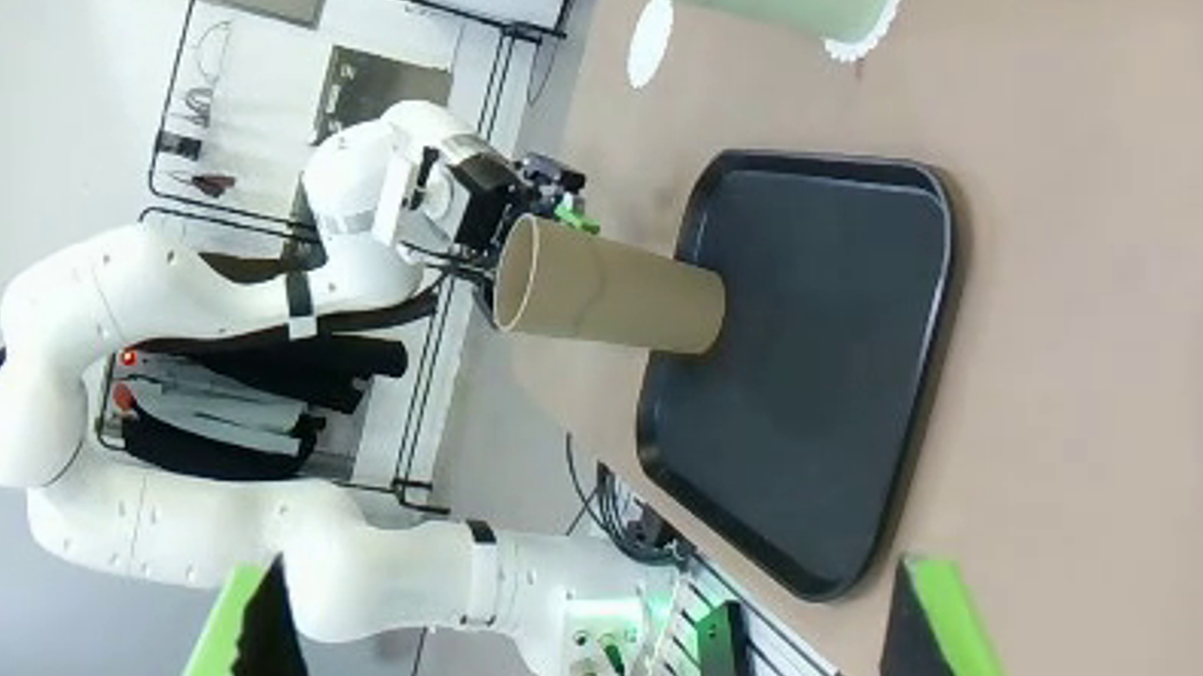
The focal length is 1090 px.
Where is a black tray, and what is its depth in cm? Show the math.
Pixel: (781, 433)
Edges: (746, 551), (843, 158)
Size in the image = sqrt((843 - 746)**2 + (551 - 158)**2) = 405 px
Physical size ~ 26.4 cm
Depth = focal length * physical size / size in the image = 1090 * 26.4 / 405 = 71.1 cm
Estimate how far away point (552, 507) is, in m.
3.502
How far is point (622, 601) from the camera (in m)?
1.096
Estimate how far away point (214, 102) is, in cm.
438.2
